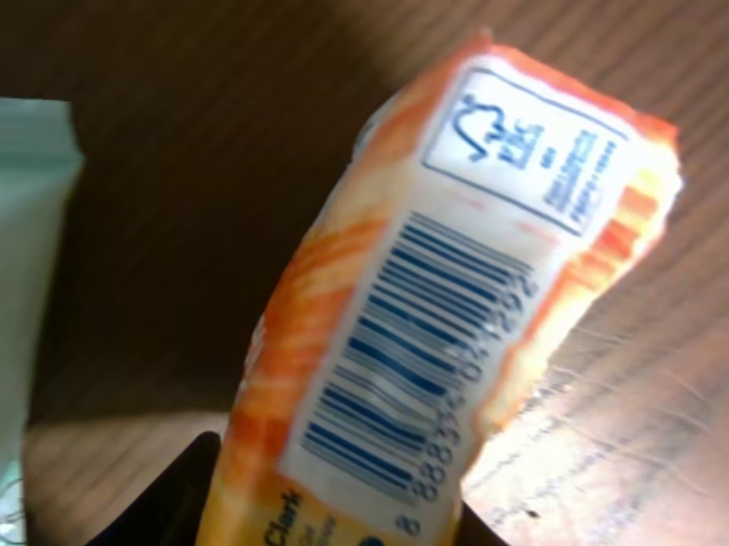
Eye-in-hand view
Which horizontal and vertical shift centers the end effector on the orange packet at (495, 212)? No need to be exact. Tell me briefly. Translate 23 mm to the right and 54 mm up.
